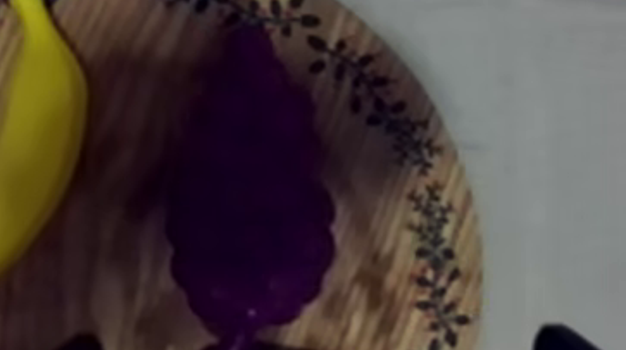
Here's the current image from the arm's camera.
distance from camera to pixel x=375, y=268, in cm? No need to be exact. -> 29
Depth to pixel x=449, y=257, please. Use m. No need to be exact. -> 0.29
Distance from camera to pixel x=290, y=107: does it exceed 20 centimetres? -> Yes
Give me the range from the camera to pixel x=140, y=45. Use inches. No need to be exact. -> 10
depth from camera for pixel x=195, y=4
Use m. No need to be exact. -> 0.26
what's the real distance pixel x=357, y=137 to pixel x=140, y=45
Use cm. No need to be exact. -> 10
